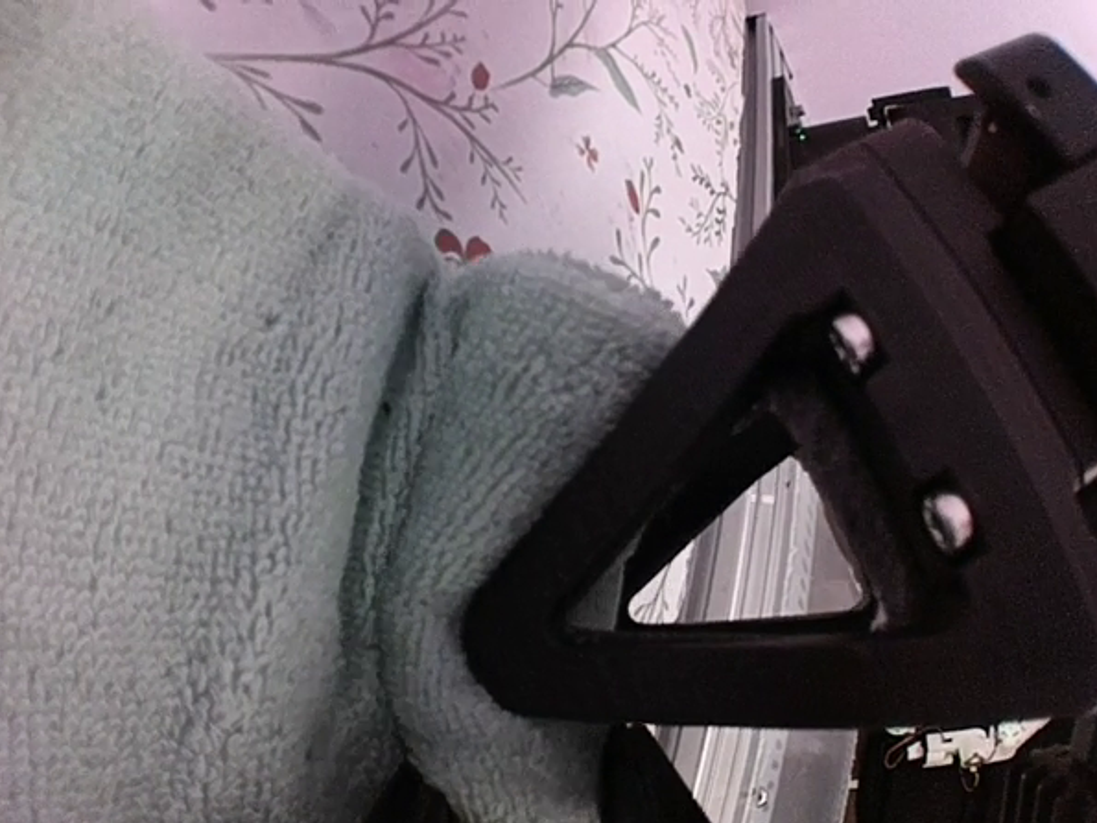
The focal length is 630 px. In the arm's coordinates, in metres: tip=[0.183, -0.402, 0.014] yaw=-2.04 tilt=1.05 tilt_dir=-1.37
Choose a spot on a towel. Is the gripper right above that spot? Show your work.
Towel: at (253, 434)
Where the gripper would land: (501, 743)
Error right in the image ≈ -0.044 m
Error up in the image ≈ 0.049 m
Image right, in the arm's axes = (cos(yaw), sin(yaw)) = (cos(-2.04), sin(-2.04)) = (-0.452, -0.892)
Image up, in the arm's axes = (-sin(yaw), cos(yaw)) = (0.892, -0.452)
Move = error right × image right + error up × image up = -0.044 × (-0.452, -0.892) + 0.049 × (0.892, -0.452) = (0.064, 0.017) m
New position = tip + move = (0.183, -0.402) + (0.064, 0.017) = (0.247, -0.385) m
Length of the move = √(0.064² + 0.017²) = 0.066 m
Lined up (within 0.02 m)? 0.066 ≥ 0.02, so no
